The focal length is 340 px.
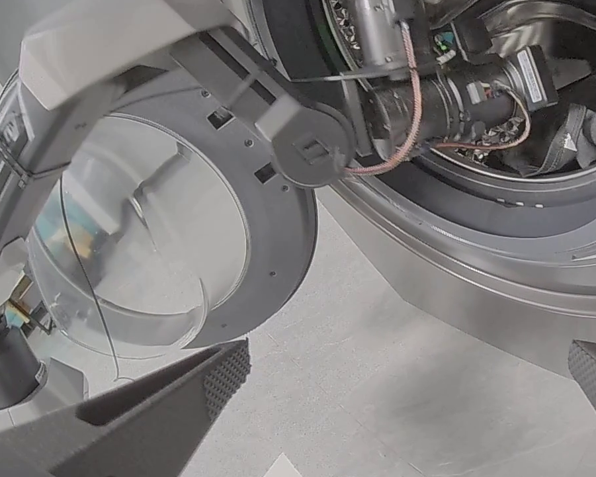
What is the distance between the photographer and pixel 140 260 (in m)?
0.468

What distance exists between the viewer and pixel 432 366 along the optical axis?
55.0 cm

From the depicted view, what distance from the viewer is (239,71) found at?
192 millimetres

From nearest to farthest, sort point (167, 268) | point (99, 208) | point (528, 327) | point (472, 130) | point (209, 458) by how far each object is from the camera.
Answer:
point (472, 130) < point (528, 327) < point (99, 208) < point (167, 268) < point (209, 458)

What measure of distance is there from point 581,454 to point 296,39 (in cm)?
58.5

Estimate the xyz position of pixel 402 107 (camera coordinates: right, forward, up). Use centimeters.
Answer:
(6.7, 21.0, 8.7)

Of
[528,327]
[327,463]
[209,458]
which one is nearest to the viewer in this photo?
[528,327]

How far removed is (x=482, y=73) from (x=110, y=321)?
22.09 inches

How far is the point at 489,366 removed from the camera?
479mm

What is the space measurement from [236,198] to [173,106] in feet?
0.394

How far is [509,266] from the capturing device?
0.927ft

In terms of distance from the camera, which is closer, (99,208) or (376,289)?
(99,208)

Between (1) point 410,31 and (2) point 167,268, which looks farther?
(2) point 167,268

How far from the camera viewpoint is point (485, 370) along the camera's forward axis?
0.480m

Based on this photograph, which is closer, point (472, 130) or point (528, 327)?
point (472, 130)

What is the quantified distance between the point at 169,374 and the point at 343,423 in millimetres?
595

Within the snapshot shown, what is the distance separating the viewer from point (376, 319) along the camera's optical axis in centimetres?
70.4

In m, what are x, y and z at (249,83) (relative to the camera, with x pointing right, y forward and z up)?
(-0.032, 0.195, 0.089)

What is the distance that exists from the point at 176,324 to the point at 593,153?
55.4cm

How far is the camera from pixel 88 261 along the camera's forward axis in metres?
0.464

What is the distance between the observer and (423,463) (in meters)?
0.457

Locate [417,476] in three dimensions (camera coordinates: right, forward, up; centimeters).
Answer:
(15.0, 45.0, -36.2)

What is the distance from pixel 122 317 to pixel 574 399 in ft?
2.116
